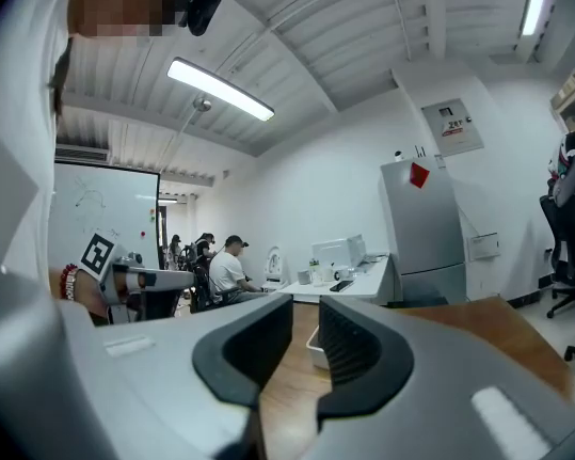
Seen from the camera, which is farther off, the spot at (217, 124) or the spot near (318, 354)? the spot at (217, 124)
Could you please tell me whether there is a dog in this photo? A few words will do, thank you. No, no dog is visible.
Depth estimate for the spot at (337, 230), please. I need it in feet. 6.3 ft
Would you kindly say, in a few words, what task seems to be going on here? Unclear; perhaps recording a tabletop manipulation demonstration
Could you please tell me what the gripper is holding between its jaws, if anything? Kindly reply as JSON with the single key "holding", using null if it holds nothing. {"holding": null}
Measured from the camera, is the spot at (209, 180) farther than the spot at (290, 104)? yes
How far does the spot at (434, 192) lie from the point of view of this shot (feet)? 2.8 ft
